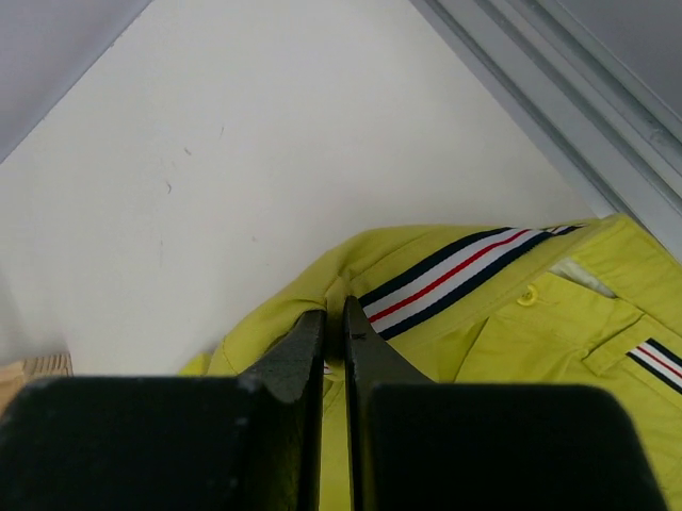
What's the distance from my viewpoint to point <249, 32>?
Around 16.4 inches.
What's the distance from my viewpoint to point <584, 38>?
Around 13.3 inches.
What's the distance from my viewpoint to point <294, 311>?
Around 5.3 inches.
